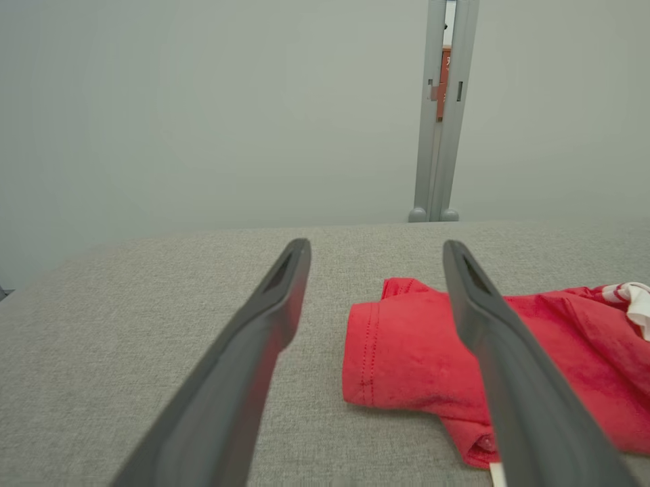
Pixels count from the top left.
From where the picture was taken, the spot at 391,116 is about 24.0 in away.
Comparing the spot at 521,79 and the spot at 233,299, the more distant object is the spot at 521,79.
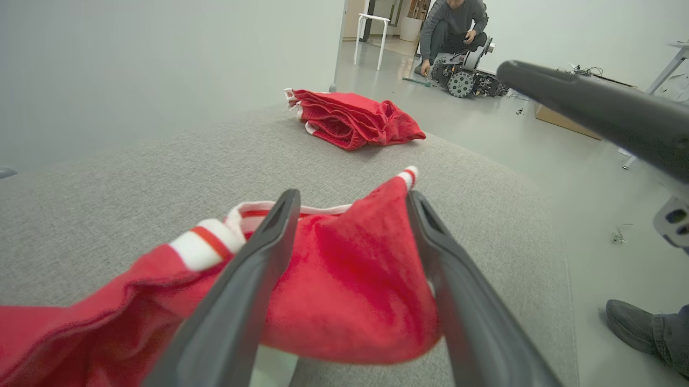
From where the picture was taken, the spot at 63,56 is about 15.7 in away.
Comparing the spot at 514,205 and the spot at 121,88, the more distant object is the spot at 121,88.
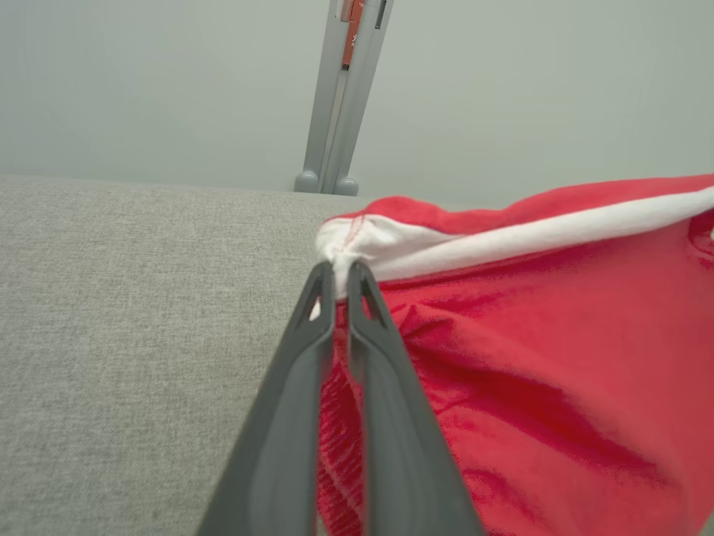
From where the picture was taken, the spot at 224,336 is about 6.4 in away.
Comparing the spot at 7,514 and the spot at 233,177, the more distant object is the spot at 233,177.
